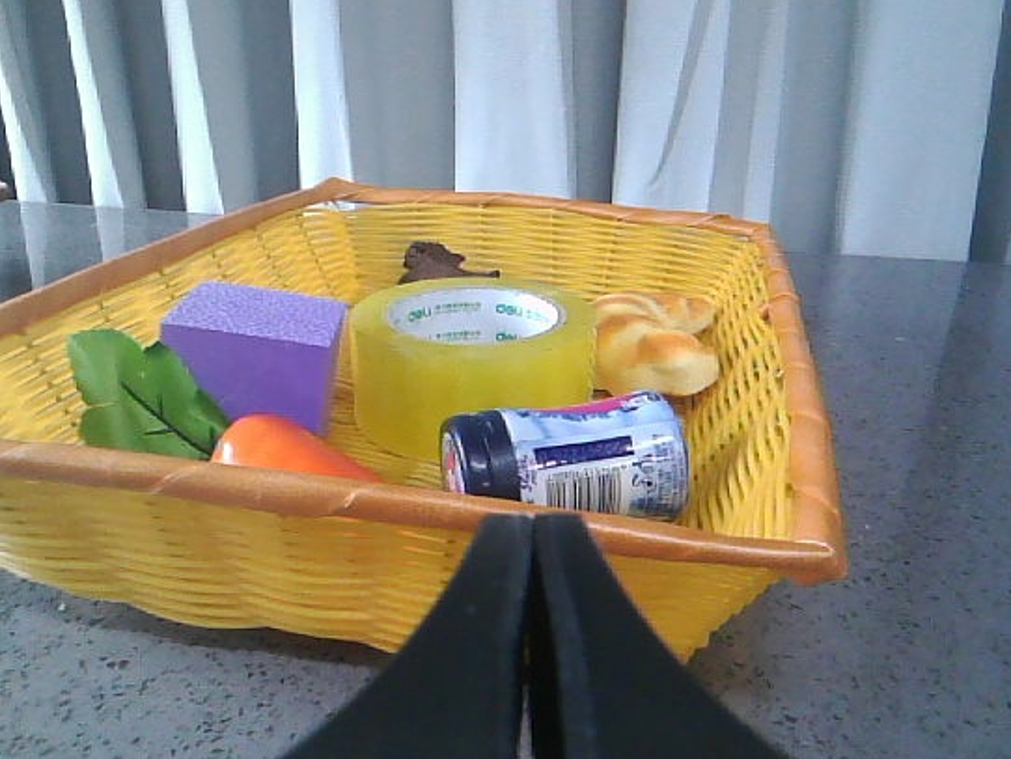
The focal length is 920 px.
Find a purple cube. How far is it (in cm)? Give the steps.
Position in the image: (254, 349)
Edge pixels: (161, 338), (335, 367)
Apparent span = √((335 - 161)² + (367 - 338)²) = 176 px
Physical span ≈ 6.0 cm
Depth = focal length · physical span / apparent span = 920 · 6.0 / 176 = 31.4 cm
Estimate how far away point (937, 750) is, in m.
0.258
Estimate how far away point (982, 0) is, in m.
0.631
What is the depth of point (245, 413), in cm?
33.3
